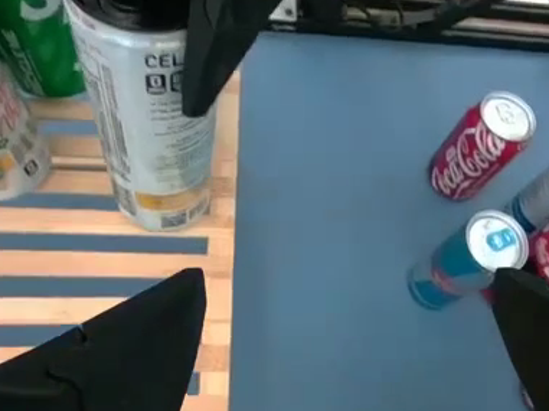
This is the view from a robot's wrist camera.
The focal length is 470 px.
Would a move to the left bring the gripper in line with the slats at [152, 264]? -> Yes
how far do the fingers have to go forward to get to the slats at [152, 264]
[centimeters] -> Close to 15.5 centimeters.
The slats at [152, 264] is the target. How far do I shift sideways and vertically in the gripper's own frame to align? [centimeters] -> You'd move 10.4 centimeters to the left and 7.3 centimeters down.
